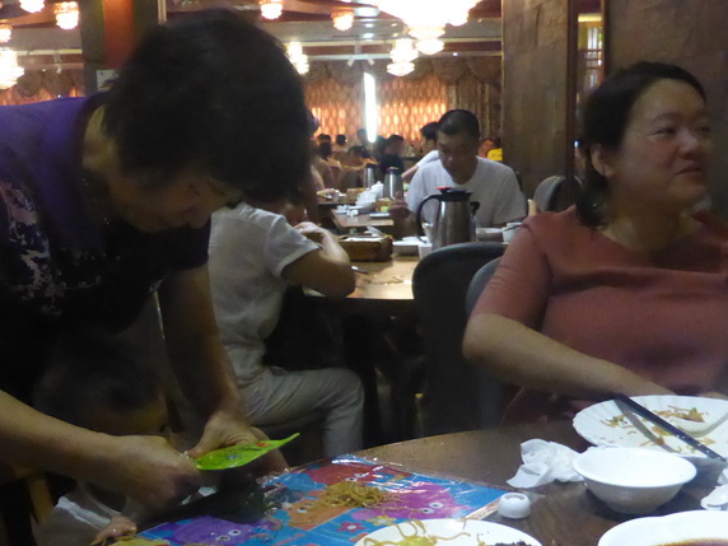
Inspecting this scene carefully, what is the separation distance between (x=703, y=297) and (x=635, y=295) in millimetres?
144

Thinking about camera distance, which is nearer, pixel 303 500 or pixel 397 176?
pixel 303 500

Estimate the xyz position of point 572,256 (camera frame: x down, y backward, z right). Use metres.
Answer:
(-0.03, -2.10, 0.47)

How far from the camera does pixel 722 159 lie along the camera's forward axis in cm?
359

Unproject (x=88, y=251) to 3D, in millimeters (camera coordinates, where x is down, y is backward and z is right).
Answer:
(-37, -1557, -476)

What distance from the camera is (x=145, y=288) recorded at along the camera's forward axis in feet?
5.74

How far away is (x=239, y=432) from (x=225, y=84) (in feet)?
2.15

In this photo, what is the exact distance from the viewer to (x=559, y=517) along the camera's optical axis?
1279mm

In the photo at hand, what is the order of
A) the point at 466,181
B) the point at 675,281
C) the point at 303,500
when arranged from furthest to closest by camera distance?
the point at 466,181 → the point at 675,281 → the point at 303,500

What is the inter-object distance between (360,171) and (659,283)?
11.4 meters

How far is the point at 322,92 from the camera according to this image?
61.4 ft

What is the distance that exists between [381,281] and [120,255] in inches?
77.7

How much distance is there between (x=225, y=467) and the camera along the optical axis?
132cm

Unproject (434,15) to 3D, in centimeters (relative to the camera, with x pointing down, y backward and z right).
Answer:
(-202, -748, 55)

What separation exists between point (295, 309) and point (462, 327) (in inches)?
29.5

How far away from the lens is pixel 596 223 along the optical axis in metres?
2.16

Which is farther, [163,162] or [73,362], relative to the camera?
[73,362]

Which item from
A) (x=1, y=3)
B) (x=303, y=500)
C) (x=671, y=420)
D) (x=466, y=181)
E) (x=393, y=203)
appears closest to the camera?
(x=303, y=500)

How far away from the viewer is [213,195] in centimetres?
142

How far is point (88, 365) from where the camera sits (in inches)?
66.2

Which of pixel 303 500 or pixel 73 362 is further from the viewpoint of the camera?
pixel 73 362

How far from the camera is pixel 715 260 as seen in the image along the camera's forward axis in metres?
2.11

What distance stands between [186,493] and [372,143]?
17153mm
